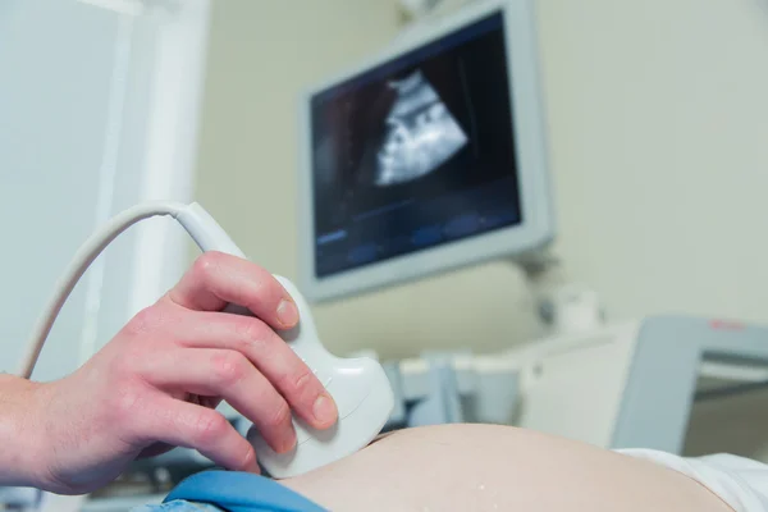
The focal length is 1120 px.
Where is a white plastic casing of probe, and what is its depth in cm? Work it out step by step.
Position in the image: (328, 368)
Opposite edges: (195, 204), (356, 449)
Size in pixels = √((356 - 195)² + (449 - 204)²) = 293 px
Physical size ≈ 13.5 cm
Depth = focal length · physical size / size in pixels = 1120 · 13.5 / 293 = 51.6 cm
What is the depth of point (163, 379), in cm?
49.8
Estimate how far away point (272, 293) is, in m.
0.51
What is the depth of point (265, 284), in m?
0.51
